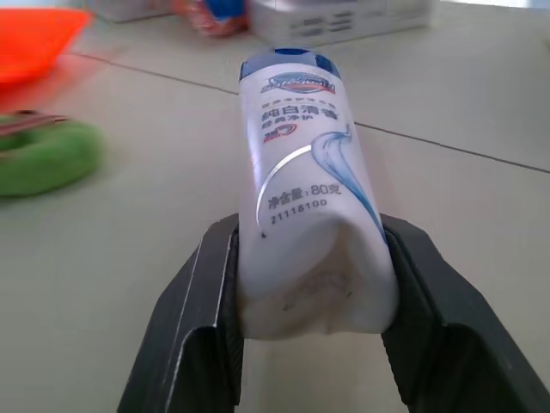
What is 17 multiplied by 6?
102
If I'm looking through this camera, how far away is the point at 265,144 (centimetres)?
8.9
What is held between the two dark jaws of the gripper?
The gripper is holding a white tube-like container with a blue end and printed text.
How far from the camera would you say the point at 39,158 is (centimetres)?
15.9
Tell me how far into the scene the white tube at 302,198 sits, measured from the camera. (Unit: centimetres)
6.8
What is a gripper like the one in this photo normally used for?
It is normally used for grasping, lifting and moving objects.
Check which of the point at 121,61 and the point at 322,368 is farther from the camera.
point at 121,61
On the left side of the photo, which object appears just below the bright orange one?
A rounded green object appears just below the orange one.
